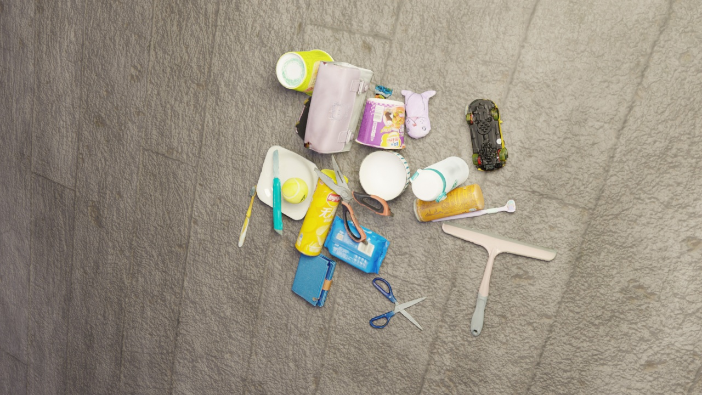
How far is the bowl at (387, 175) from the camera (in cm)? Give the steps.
Edges: (358, 175), (410, 175)
Physical size ≈ 11.8 cm
Size in pixels = 410 - 358 = 52 px
Focal length ≈ 500 px
Distance from the camera = focal length * physical size / size in pixels = 500 * 11.8 / 52 = 113.5 cm
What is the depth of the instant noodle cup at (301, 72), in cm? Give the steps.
Edges: (277, 61), (333, 61)
Physical size ≈ 13.0 cm
Size in pixels = 333 - 277 = 56 px
Distance from the camera = focal length * physical size / size in pixels = 500 * 13.0 / 56 = 116.1 cm
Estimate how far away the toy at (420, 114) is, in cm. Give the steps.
Edges: (418, 93), (418, 138)
Physical size ≈ 10.0 cm
Size in pixels = 138 - 93 = 45 px
Distance from the camera = focal length * physical size / size in pixels = 500 * 10.0 / 45 = 111.1 cm
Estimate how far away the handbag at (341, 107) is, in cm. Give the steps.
Edges: (346, 63), (319, 153)
Physical size ≈ 21.4 cm
Size in pixels = sqrt((346 - 319)^2 + (153 - 63)^2) = 94 px
Distance from the camera = focal length * physical size / size in pixels = 500 * 21.4 / 94 = 113.8 cm
